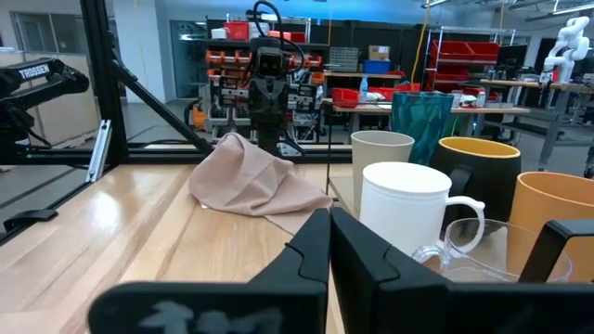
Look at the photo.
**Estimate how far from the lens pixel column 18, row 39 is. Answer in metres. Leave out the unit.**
3.63

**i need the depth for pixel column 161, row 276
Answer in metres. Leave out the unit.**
0.35

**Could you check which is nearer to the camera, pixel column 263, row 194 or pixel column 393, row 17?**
pixel column 263, row 194

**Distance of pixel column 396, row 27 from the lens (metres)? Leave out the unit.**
4.00

